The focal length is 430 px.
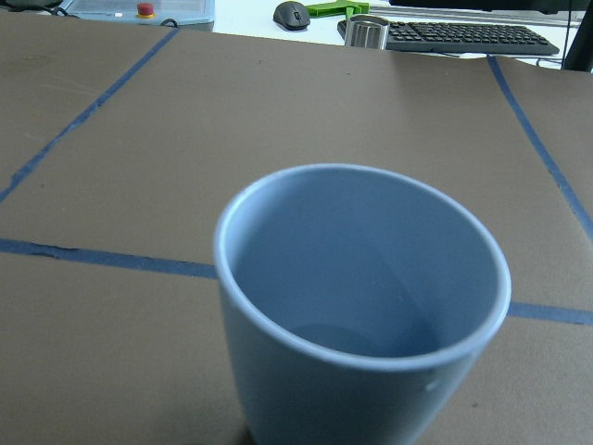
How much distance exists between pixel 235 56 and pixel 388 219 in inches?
16.23

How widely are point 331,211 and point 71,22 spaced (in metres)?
0.556

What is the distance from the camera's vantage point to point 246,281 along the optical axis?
151 millimetres

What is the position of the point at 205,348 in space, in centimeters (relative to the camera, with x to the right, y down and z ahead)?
(-4.5, 6.2, 20.8)

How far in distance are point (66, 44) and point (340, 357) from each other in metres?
0.543

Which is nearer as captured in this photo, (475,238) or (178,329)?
(475,238)

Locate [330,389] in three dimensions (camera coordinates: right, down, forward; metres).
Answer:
(0.007, 0.037, 0.095)

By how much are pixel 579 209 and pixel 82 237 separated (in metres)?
0.345

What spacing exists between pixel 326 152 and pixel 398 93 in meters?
0.152

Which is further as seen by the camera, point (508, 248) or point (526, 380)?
point (508, 248)

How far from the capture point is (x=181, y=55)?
1.611 feet

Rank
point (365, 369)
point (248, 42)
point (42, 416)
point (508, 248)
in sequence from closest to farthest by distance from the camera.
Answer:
point (365, 369) → point (42, 416) → point (508, 248) → point (248, 42)

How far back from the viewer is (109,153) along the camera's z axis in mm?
331

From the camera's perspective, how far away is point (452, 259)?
0.444 feet

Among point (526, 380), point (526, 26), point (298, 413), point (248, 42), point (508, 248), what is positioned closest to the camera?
point (298, 413)

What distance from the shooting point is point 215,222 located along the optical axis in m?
0.279

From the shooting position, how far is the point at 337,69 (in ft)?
1.614

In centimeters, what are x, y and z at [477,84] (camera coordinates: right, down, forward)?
(20.4, -15.4, 48.5)

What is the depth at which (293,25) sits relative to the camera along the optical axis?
0.884m

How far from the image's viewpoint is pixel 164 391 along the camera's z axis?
0.623 feet

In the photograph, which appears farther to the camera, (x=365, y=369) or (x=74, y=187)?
(x=74, y=187)

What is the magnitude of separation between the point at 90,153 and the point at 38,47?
24.8cm

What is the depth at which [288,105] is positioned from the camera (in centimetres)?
41.5
